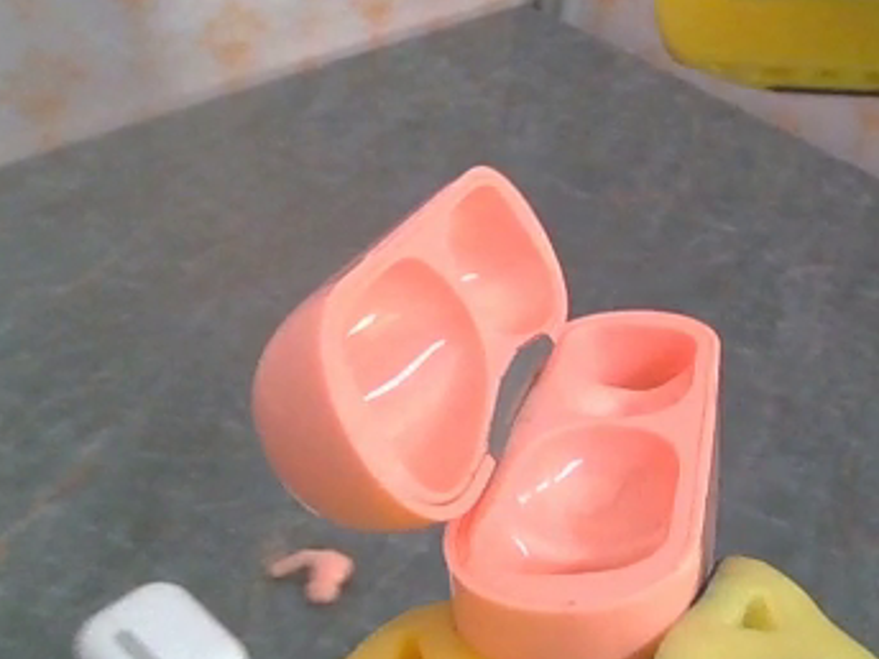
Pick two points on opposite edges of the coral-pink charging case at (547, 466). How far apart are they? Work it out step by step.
Physical size: about 3.9 cm
Edge pixels: (369, 254), (676, 619)
Size in the image = sqrt((676 - 369)^2 + (619 - 254)^2) = 477 px
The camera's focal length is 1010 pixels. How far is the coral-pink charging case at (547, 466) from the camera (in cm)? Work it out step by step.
Distance from the camera = focal length * physical size / size in the image = 1010 * 3.9 / 477 = 8.3 cm
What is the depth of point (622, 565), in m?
0.08
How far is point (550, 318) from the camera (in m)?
0.12
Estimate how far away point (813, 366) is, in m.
0.59
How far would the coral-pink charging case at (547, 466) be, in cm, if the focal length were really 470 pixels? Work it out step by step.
Distance from the camera = focal length * physical size / size in the image = 470 * 3.9 / 477 = 3.8 cm
